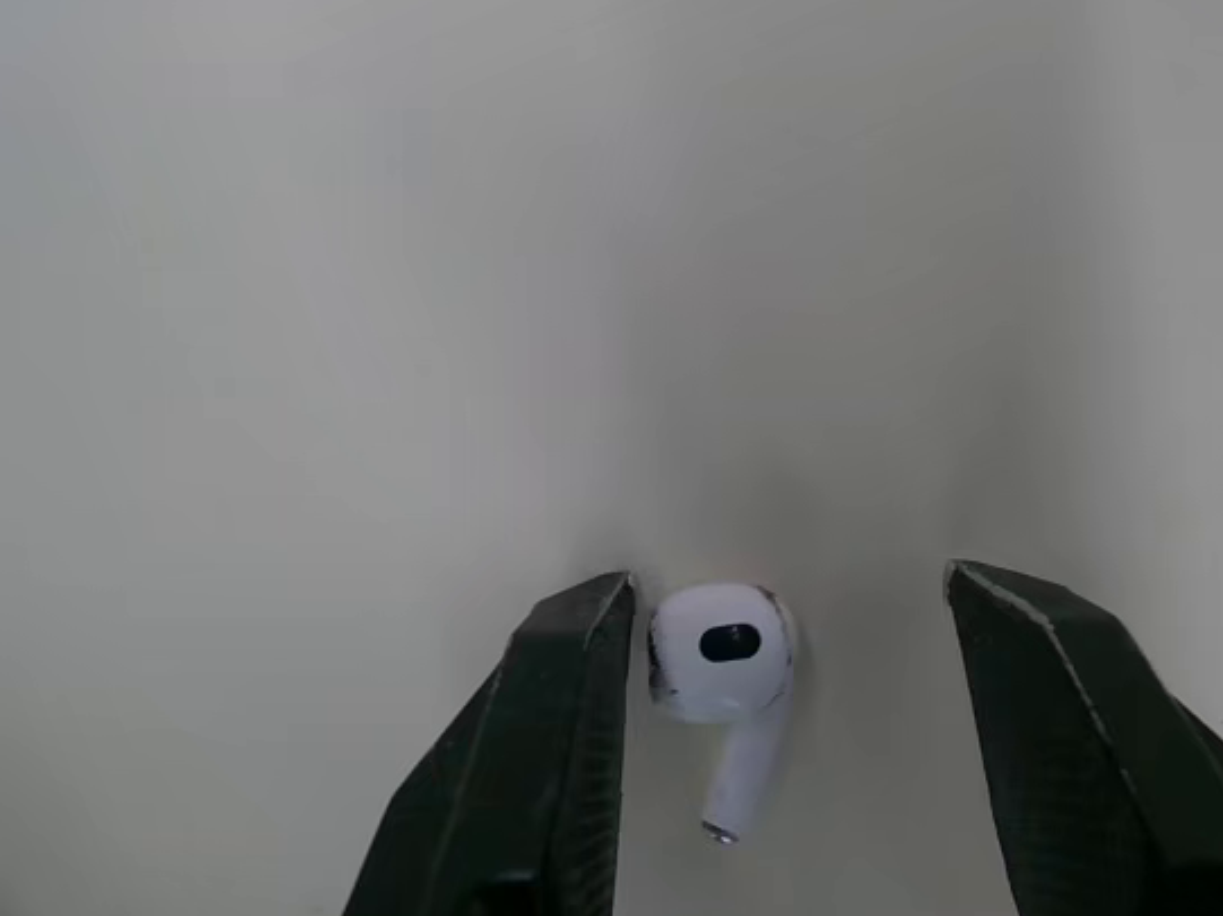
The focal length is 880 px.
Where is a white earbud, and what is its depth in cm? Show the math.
Location: (724, 641)
Edge pixels: (722, 584), (722, 842)
Size in pixels = 842 - 584 = 258 px
Real size: about 3.2 cm
Depth = focal length * real size / size in pixels = 880 * 3.2 / 258 = 10.9 cm
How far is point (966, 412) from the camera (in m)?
0.103
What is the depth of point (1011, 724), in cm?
8.4
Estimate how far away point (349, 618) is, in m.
0.104
